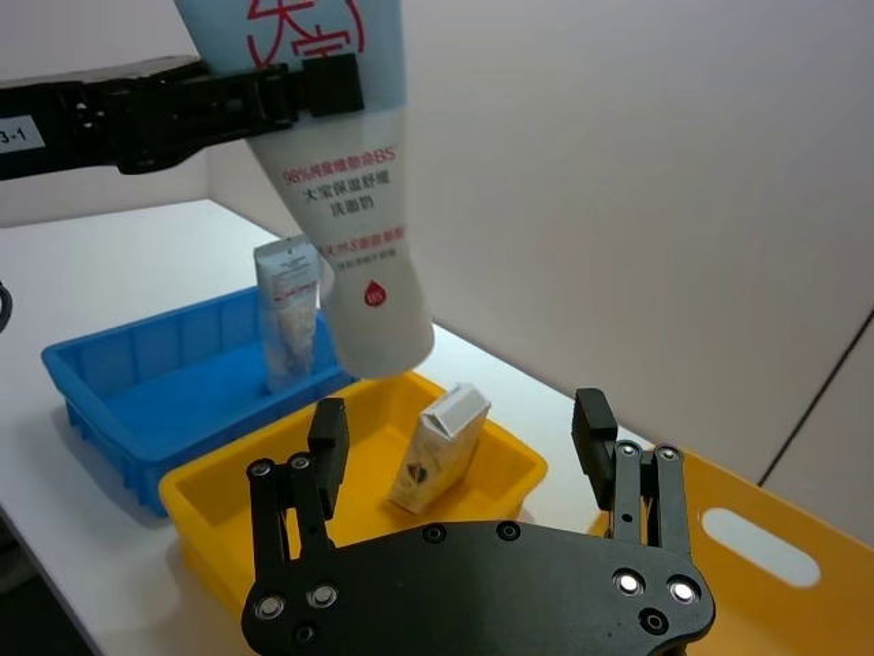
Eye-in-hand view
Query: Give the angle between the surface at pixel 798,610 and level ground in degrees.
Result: 84
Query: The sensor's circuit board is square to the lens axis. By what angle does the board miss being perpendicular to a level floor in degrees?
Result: 31
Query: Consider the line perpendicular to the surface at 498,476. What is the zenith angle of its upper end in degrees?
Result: 87
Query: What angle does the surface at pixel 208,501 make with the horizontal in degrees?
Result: 88
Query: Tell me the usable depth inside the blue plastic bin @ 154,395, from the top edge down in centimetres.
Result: 7
